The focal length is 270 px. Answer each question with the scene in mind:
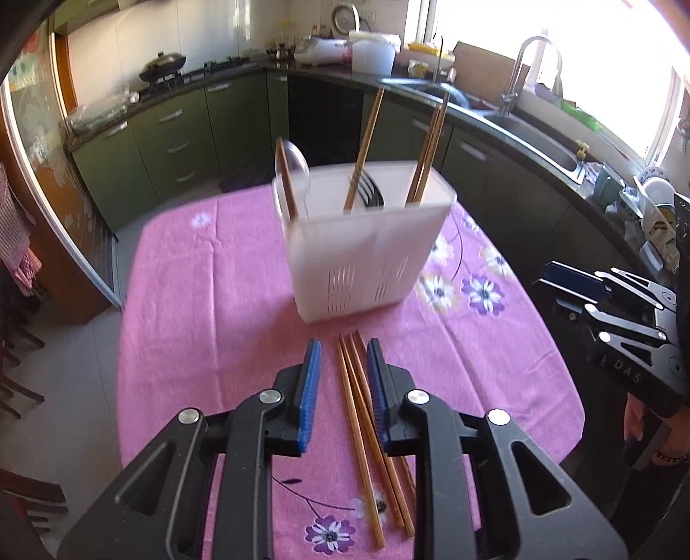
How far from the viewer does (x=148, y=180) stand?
1.229 metres

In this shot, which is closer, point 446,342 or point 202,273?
point 446,342

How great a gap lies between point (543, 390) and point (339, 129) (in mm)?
1194

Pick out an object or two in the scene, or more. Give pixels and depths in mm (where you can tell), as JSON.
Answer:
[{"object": "clear spoon", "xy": [296, 168]}, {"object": "dark fork", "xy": [369, 194], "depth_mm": 223}, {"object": "white slotted utensil holder", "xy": [367, 241], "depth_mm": 205}, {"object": "pink flowered tablecloth", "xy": [203, 302], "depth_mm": 306}]

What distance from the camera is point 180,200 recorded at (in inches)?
58.77

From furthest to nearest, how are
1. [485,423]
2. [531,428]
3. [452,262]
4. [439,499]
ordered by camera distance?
[452,262], [531,428], [485,423], [439,499]

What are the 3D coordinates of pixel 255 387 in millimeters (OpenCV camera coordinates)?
(-91, 109, 251)

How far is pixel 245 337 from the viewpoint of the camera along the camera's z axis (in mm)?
284

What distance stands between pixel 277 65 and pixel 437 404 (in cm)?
174.3

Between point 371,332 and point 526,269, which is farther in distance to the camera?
point 526,269

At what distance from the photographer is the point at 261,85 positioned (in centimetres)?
126.9

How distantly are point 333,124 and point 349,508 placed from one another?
1.294m

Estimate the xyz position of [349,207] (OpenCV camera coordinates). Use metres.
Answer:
(0.006, -0.064, 0.220)

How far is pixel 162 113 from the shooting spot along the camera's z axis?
991 millimetres

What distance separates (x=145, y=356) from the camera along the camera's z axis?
253mm

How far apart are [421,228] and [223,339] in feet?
0.792

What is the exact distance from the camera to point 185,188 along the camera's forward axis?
57.52 inches

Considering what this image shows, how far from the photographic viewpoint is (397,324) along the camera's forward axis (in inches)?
12.03
